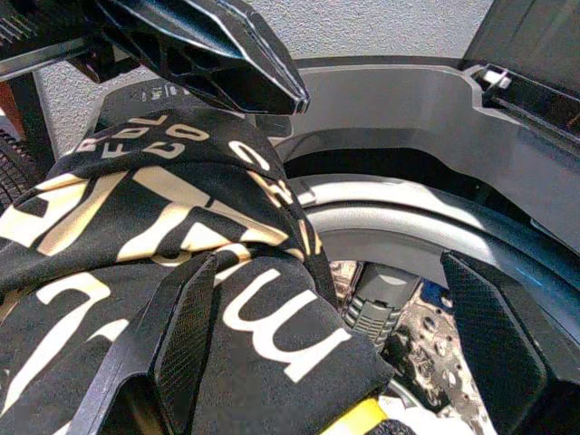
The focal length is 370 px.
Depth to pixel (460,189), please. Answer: The camera is 405 mm from pixel (460,189).
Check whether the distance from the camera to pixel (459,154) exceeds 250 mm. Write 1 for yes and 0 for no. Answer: 1
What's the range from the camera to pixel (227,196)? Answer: Maybe 150 mm.
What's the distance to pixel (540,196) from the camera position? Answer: About 308 mm.
